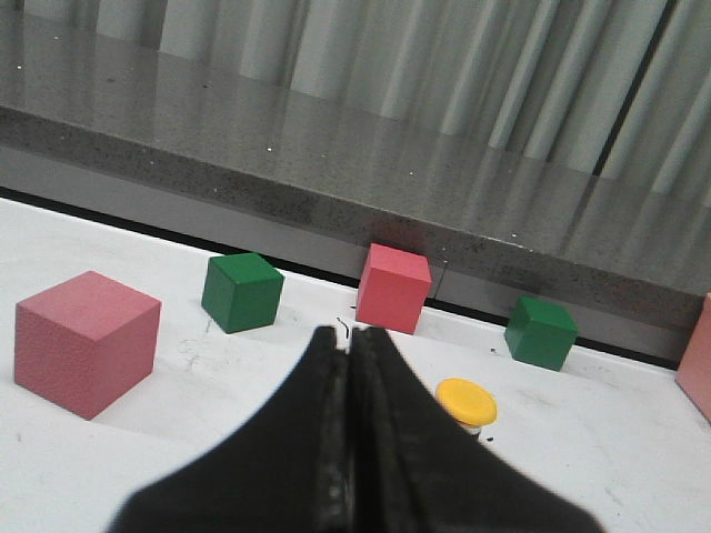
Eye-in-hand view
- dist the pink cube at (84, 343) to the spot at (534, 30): 102.5 cm
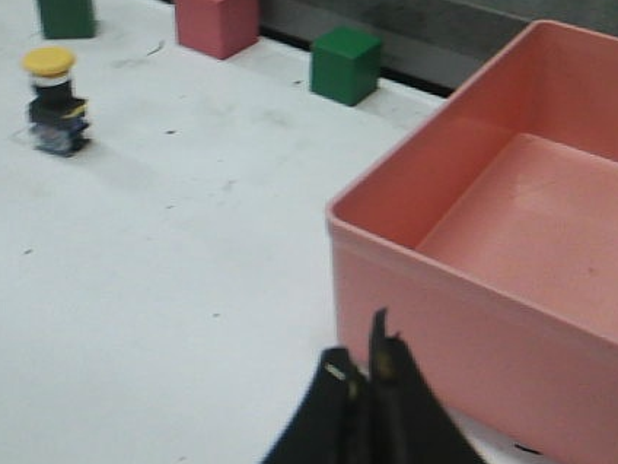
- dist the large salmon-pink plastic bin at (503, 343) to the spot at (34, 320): 27.4 cm
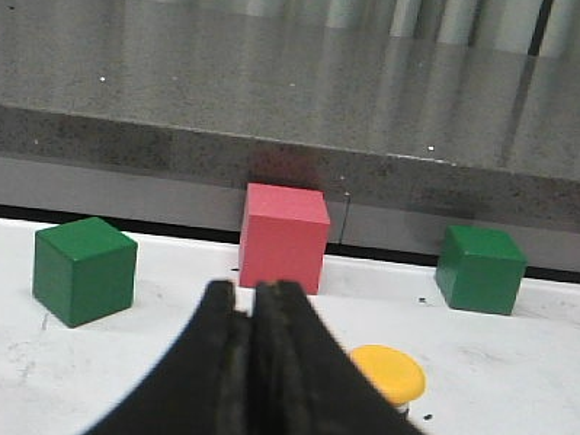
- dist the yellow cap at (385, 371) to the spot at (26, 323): 23.8 cm
